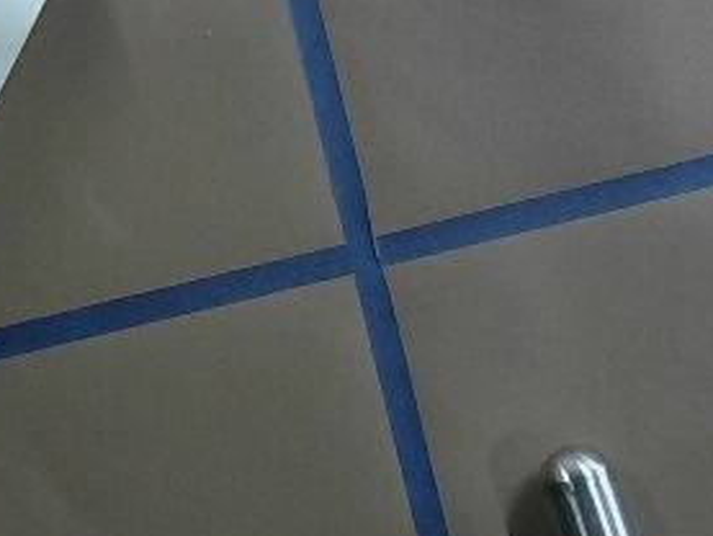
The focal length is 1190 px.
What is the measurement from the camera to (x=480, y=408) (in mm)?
375

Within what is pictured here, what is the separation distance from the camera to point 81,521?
38.0 centimetres

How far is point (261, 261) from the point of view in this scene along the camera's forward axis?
382 mm

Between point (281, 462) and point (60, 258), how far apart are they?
3.71 inches

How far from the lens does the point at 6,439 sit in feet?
1.256

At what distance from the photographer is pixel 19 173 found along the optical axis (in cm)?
38.7

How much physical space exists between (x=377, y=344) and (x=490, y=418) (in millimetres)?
43

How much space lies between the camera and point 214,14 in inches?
15.20

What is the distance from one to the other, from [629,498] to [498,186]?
107mm

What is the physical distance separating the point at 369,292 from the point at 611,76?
103 mm

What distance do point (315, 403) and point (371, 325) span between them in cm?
3.0

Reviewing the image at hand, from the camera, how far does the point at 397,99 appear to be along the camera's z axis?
381mm

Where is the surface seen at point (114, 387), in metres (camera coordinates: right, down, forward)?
(-0.076, 0.038, 0.382)

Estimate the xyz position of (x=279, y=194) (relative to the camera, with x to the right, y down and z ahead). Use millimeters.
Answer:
(-24, -23, 382)

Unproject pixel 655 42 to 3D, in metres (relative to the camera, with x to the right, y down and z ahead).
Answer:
(0.095, -0.072, 0.377)

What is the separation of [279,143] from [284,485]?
0.108m

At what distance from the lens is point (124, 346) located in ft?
1.254

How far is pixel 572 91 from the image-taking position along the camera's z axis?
0.378 metres
